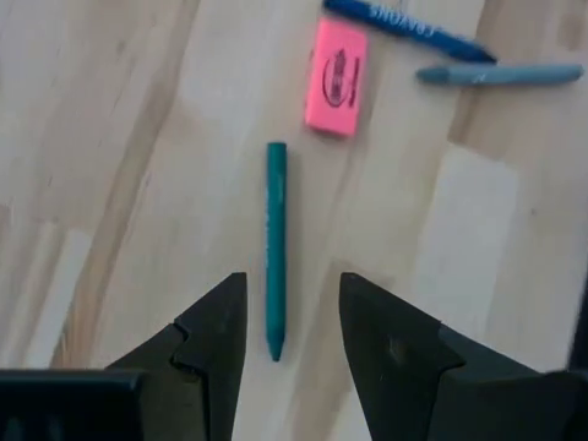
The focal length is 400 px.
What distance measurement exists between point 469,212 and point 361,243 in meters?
0.057

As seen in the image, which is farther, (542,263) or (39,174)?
(542,263)

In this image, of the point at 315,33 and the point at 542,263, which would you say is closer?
the point at 315,33

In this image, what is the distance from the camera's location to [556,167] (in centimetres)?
20.8

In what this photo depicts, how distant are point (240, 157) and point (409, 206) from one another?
0.080m

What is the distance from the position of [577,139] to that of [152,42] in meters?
0.211

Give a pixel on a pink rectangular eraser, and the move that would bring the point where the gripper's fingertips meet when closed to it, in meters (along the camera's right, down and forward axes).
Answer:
(336, 90), offset (0.016, -0.076, 0.064)

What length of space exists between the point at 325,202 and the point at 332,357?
0.066 m

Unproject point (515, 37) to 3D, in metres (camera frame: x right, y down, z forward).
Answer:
(0.109, -0.090, 0.204)

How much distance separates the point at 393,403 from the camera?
7.6 centimetres

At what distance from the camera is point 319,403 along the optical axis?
169mm

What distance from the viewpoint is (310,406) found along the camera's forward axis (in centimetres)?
16.7

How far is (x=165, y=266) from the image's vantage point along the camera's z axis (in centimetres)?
15.3

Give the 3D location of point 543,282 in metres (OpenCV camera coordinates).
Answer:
(0.122, 0.030, 0.203)

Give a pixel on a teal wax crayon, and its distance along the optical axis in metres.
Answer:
(276,249), 0.161 metres

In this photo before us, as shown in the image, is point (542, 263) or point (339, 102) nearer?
point (339, 102)

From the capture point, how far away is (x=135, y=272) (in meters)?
0.150

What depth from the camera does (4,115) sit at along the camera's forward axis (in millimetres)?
139

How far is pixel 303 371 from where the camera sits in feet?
0.548
